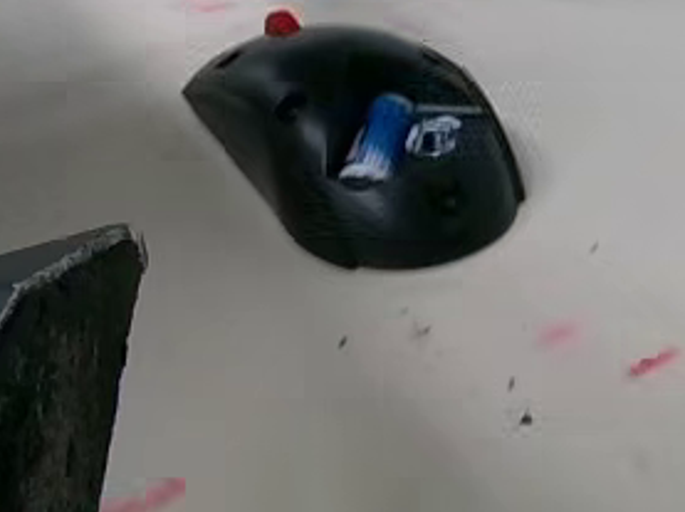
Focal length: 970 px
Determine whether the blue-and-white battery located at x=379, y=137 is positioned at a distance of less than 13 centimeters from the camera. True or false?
false
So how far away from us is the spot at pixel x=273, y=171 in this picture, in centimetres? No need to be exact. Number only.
23
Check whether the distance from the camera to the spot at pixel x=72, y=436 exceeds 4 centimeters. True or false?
true
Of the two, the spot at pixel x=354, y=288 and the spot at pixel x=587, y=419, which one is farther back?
spot at pixel x=354, y=288
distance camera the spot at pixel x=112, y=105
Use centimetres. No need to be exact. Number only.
29
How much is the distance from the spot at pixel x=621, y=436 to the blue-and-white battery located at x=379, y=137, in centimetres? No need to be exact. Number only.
9
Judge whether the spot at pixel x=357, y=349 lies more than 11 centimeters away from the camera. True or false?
true
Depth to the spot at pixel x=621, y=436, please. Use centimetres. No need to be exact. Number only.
17
